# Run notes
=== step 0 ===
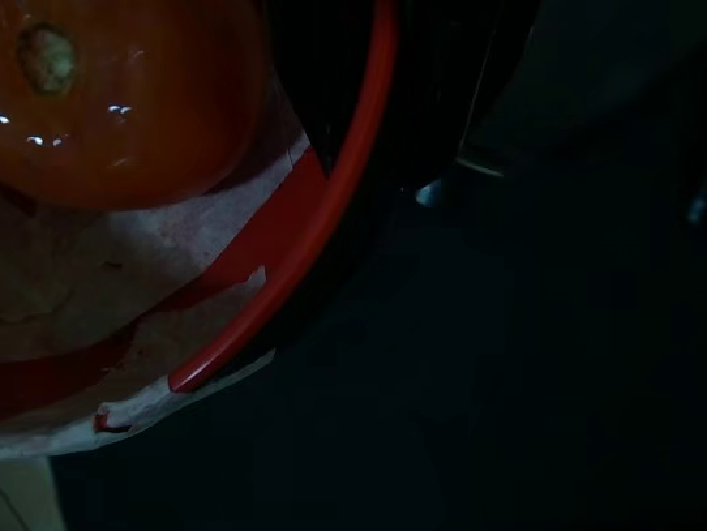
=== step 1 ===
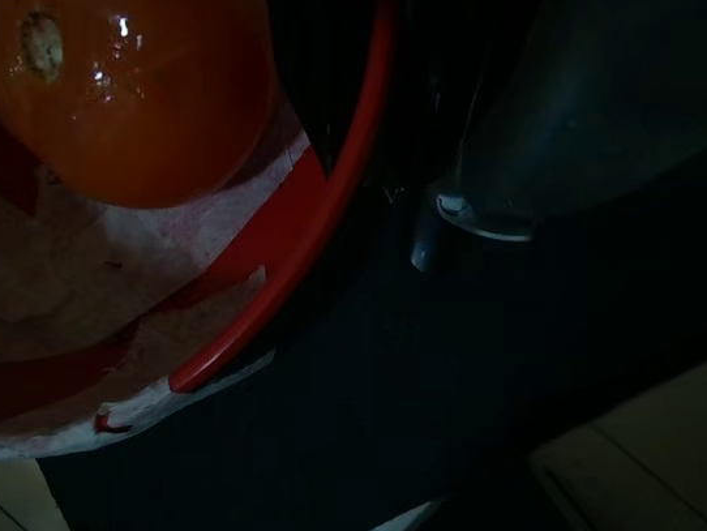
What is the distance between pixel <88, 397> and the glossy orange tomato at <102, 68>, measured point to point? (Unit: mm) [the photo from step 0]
59 millimeters
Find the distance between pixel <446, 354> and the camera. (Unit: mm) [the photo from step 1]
601 millimeters
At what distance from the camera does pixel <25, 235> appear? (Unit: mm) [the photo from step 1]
141 millimeters
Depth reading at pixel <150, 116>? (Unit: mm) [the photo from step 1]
98 millimeters
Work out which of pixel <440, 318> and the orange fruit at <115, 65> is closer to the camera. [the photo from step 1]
The orange fruit at <115, 65>
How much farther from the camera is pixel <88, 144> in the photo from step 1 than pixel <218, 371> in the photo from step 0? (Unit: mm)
31 millimeters
